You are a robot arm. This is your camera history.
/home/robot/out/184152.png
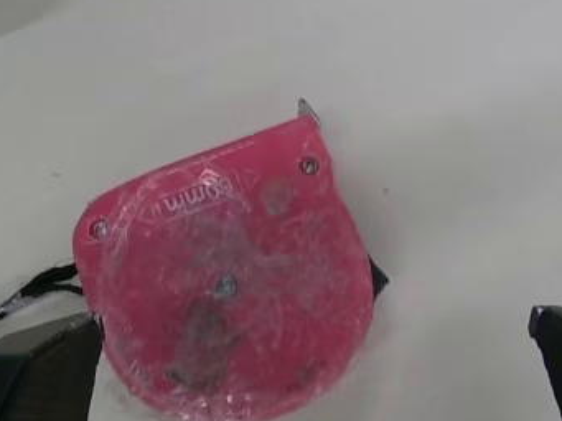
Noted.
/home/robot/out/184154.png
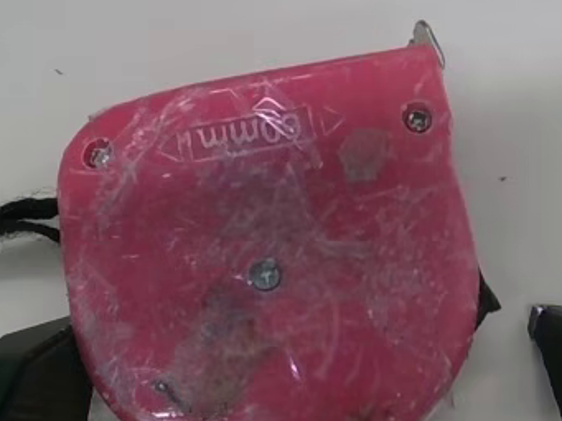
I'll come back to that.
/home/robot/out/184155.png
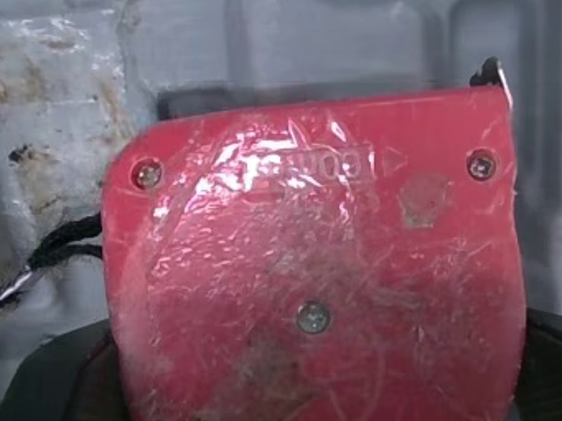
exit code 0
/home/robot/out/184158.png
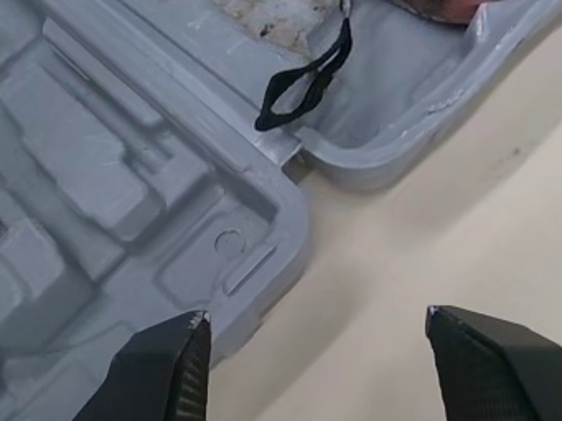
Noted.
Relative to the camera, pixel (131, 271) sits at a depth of 16.5 cm.
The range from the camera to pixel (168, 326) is 9.3 cm.
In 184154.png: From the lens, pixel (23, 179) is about 10.7 cm away.
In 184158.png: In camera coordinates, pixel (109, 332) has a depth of 16.0 cm.
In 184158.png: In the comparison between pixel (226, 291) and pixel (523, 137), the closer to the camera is pixel (226, 291).
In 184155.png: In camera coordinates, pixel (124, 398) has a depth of 8.7 cm.
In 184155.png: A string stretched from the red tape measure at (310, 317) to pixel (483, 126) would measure 3.5 cm.
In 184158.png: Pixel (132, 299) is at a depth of 16.2 cm.
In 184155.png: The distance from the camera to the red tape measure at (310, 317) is 8.6 cm.
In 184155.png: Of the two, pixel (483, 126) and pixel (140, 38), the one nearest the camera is pixel (483, 126).
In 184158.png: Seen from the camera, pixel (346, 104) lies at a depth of 17.7 cm.
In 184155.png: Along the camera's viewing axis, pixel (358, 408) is 8.5 cm out.
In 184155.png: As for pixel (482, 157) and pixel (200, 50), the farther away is pixel (200, 50).
